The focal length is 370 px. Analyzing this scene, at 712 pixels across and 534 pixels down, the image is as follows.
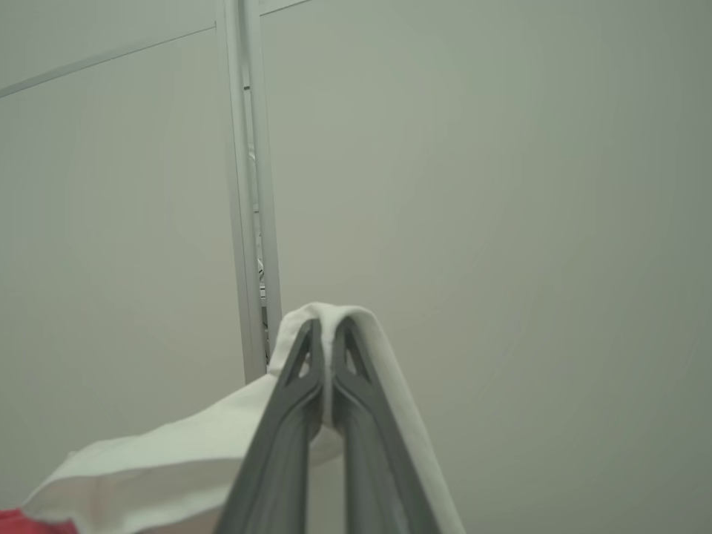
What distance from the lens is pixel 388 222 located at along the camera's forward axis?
594mm

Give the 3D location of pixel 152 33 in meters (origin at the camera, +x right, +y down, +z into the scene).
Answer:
(-0.386, -0.443, 0.687)

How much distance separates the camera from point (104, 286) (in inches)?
27.31

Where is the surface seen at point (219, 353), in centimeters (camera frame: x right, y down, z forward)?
(-24.9, 15.7, 63.8)

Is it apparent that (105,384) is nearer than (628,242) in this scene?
No

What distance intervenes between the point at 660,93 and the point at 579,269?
250 mm

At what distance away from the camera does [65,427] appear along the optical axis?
2.306ft

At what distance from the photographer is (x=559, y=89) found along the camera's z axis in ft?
1.789

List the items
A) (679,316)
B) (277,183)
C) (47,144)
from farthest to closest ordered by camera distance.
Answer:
(47,144) → (277,183) → (679,316)

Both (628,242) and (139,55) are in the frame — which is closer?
(628,242)

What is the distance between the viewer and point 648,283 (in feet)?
1.677

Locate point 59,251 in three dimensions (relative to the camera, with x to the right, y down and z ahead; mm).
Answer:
(-629, -35, 723)

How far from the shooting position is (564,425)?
0.524m

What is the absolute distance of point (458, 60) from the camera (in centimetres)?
57.7

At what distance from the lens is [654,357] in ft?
1.654

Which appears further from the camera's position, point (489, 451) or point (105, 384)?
point (105, 384)

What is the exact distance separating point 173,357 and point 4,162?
628 millimetres

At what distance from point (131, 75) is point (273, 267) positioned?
47.8cm

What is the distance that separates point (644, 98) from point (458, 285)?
1.124 feet

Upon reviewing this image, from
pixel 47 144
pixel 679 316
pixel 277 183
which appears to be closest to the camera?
pixel 679 316

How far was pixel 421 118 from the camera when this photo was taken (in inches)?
23.14

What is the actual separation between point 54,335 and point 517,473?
92.1 centimetres

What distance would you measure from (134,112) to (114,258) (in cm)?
28.6
